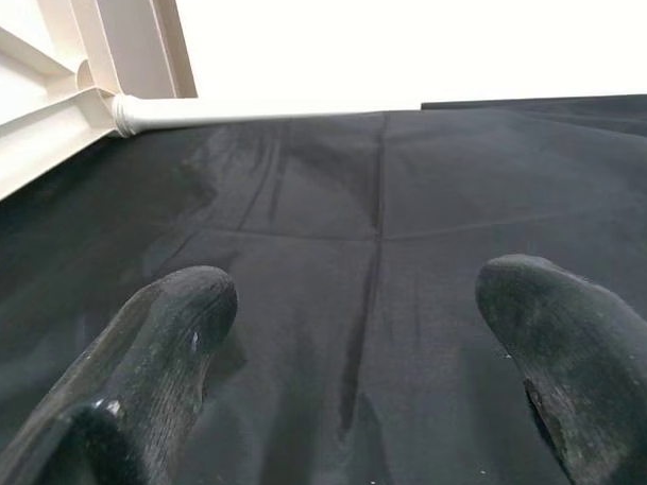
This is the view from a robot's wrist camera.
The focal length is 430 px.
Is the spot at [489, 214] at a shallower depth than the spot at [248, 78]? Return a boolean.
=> true
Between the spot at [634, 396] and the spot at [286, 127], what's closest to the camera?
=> the spot at [634, 396]
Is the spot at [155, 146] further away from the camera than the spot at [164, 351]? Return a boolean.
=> true
